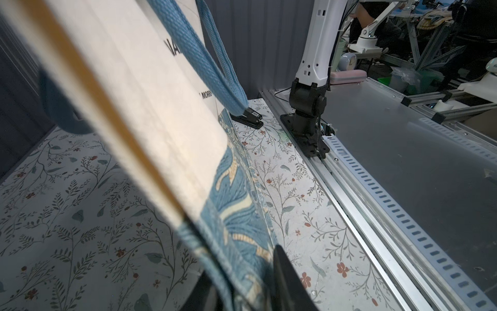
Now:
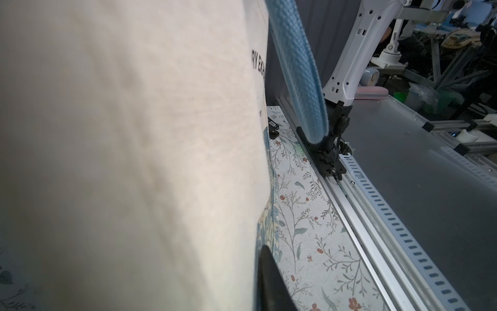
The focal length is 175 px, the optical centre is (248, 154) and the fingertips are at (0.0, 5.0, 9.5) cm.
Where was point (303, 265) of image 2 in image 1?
[291, 239]
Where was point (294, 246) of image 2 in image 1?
[282, 223]
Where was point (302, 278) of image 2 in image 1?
[291, 251]
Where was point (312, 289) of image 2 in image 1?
[302, 260]
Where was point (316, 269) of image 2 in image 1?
[304, 241]
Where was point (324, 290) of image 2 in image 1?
[312, 259]
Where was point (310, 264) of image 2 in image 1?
[299, 237]
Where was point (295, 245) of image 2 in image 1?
[283, 222]
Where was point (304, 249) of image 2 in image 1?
[292, 225]
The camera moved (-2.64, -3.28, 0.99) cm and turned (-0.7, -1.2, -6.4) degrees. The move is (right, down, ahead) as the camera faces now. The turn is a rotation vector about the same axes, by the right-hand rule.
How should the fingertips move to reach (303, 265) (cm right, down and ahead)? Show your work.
Same point in image 1: (291, 239)
Lens distortion: small, but non-square pixels can throw off triangulation
Depth ≈ 30.1 cm
Right of the camera ≈ 9.4 cm
Down from the camera ≈ 17.8 cm
From the fingertips = (right, down, depth) - fingertips = (9.4, 17.8, 30.1) - (0.0, 5.0, 9.5) = (9.4, 12.8, 20.6) cm
Would the fingertips close on that exact spot? no
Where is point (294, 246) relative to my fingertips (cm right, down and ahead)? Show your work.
Same point in image 1: (282, 223)
Lens distortion: small, but non-square pixels can throw off triangulation
Depth ≈ 32.2 cm
Right of the camera ≈ 8.5 cm
Down from the camera ≈ 15.9 cm
From the fingertips = (right, down, depth) - fingertips = (8.5, 15.9, 32.2) - (0.0, 5.0, 9.5) = (8.5, 10.9, 22.7) cm
Would the fingertips close on that exact spot? no
